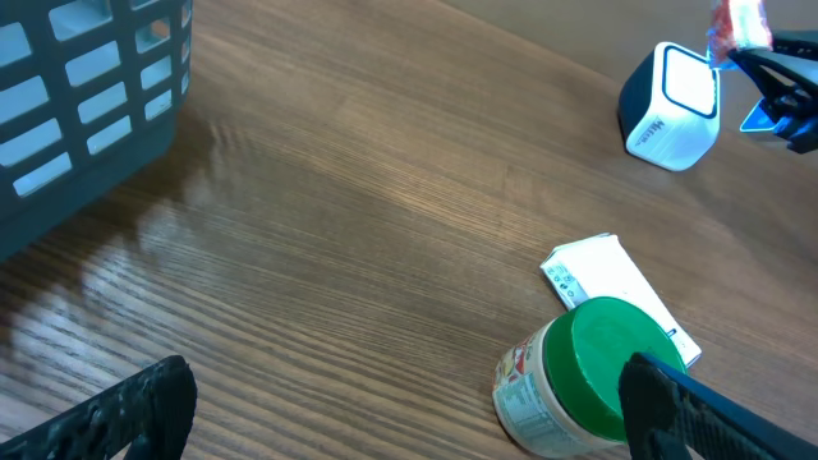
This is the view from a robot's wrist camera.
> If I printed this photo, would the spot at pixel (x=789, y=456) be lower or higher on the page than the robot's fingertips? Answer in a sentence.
The spot at pixel (x=789, y=456) is lower in the photo.
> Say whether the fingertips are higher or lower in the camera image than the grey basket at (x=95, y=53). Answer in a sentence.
In the camera image, the fingertips appear lower than the grey basket at (x=95, y=53).
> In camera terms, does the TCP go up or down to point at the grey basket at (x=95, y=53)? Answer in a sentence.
It has to go up to point at the grey basket.
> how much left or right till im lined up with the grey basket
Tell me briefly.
It's 13 cm to the left.
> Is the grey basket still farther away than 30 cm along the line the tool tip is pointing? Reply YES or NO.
NO
